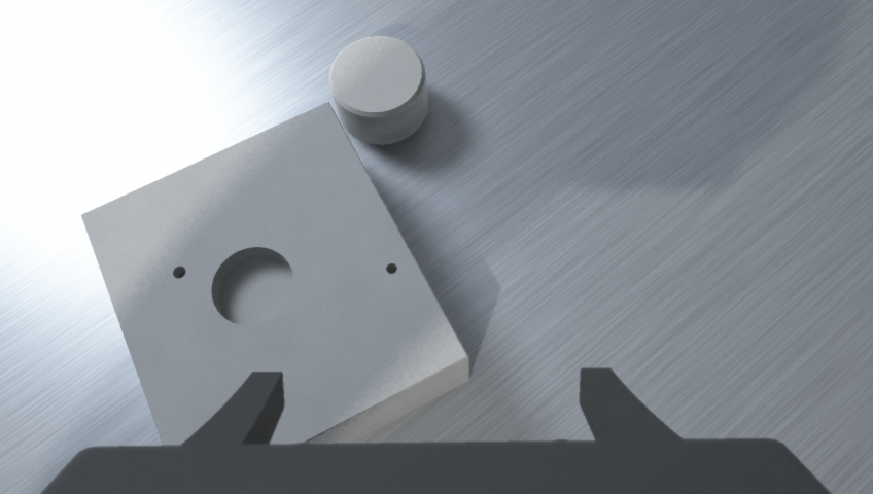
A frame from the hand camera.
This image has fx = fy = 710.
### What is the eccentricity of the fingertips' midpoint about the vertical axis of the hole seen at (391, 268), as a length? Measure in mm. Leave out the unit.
64

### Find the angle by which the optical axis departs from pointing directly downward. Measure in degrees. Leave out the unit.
22

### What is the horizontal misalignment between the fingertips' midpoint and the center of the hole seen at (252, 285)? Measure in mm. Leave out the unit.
89

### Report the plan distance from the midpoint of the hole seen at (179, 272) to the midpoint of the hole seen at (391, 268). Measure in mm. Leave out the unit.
79

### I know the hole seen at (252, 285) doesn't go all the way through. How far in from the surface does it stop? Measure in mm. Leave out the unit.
8

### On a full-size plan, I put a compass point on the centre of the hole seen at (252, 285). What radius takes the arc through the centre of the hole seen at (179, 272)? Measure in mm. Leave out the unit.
29

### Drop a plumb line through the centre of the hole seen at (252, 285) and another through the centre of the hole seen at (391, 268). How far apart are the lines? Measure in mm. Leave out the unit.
51

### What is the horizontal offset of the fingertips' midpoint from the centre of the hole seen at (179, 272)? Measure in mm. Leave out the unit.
115

